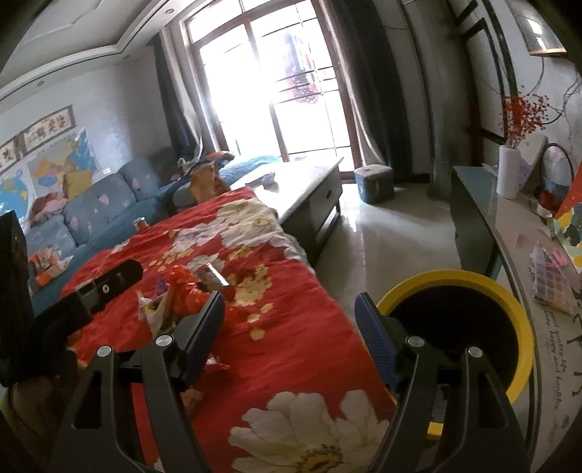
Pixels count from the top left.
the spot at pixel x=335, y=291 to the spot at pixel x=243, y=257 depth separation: 26.8 in.
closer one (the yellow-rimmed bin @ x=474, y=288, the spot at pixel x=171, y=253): The yellow-rimmed bin @ x=474, y=288.
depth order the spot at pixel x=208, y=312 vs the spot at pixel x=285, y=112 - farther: The spot at pixel x=285, y=112.
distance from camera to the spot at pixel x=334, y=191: 56.9 in.
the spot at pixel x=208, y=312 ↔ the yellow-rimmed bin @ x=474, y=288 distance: 15.4 in.
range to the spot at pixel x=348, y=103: 72.4 in.
